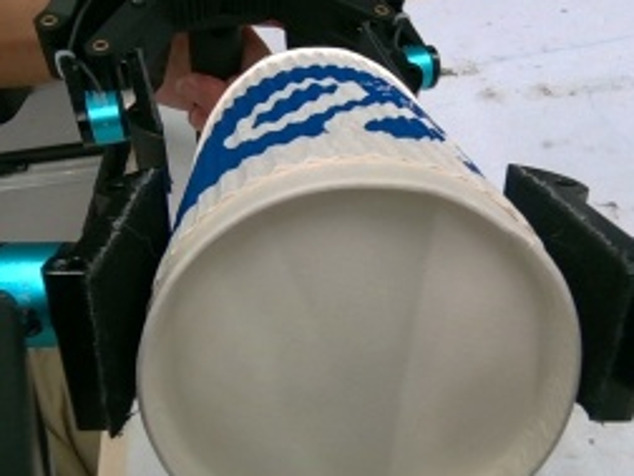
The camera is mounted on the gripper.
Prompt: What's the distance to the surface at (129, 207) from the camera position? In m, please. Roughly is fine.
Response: The surface at (129, 207) sits about 0.08 m away.

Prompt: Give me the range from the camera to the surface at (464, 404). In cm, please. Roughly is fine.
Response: It's 8 cm away.

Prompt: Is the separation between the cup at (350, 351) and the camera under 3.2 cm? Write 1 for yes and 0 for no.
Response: 0

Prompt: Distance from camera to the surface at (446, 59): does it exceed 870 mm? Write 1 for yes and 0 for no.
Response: 0

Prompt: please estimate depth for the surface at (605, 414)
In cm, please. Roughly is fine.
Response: Maybe 8 cm.

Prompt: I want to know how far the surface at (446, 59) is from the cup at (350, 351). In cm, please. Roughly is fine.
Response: Estimated: 40 cm.

